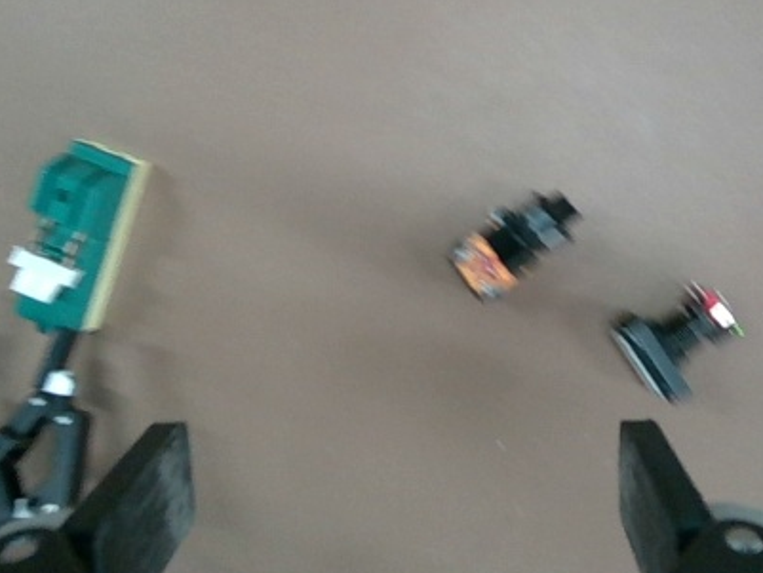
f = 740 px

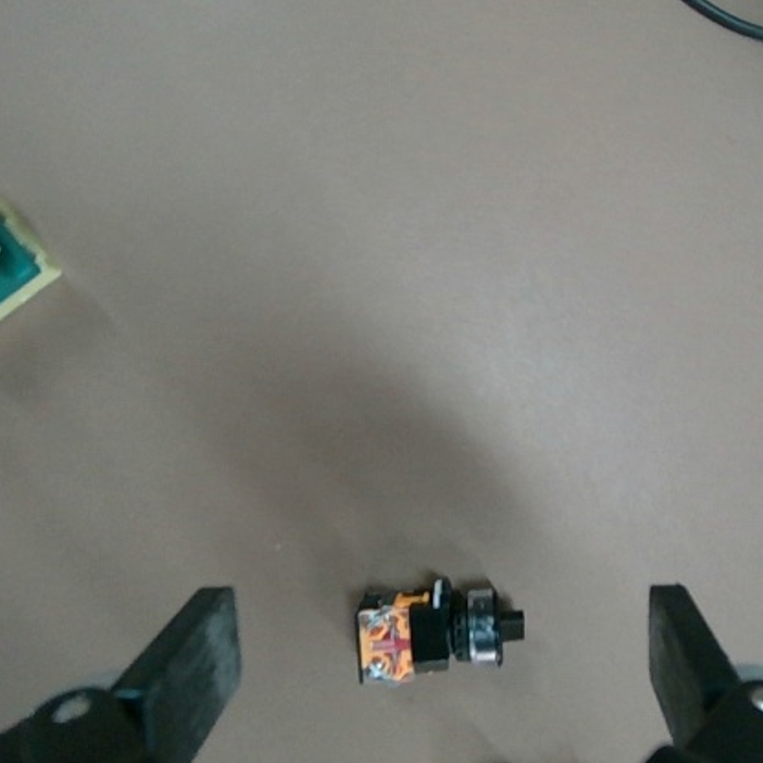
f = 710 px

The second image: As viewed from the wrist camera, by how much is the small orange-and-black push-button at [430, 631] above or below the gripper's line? 8.4 cm down
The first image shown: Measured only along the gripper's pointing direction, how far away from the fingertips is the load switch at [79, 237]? approximately 29.3 cm
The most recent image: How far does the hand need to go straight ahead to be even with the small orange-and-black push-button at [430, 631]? approximately 14.9 cm
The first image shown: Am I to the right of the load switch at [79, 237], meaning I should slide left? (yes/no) yes
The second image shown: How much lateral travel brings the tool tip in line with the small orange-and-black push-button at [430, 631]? 1.5 cm to the left
